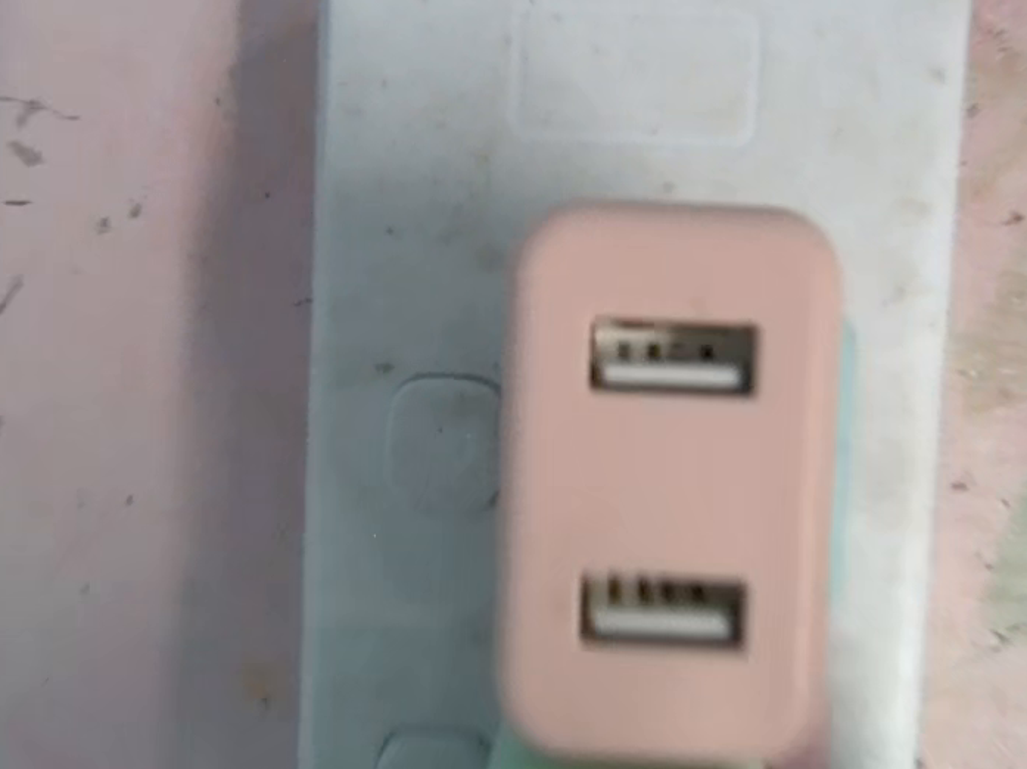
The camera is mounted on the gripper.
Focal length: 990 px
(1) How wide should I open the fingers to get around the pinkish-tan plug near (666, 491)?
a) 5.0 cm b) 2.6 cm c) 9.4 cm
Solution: b) 2.6 cm
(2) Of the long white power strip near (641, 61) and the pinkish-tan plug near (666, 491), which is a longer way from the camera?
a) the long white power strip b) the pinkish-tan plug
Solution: a) the long white power strip
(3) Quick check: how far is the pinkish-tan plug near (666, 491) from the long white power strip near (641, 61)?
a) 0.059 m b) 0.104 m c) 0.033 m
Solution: a) 0.059 m
